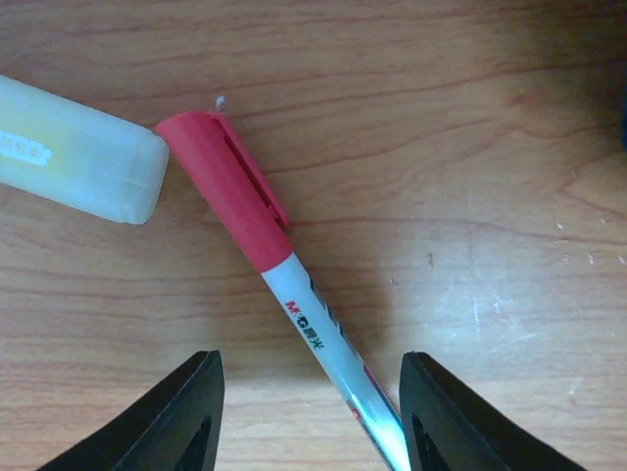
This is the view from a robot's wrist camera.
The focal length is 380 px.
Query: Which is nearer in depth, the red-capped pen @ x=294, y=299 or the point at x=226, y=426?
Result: the red-capped pen @ x=294, y=299
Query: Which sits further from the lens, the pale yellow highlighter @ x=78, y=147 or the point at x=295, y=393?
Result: the point at x=295, y=393
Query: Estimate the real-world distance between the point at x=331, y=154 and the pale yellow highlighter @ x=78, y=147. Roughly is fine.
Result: 6 centimeters
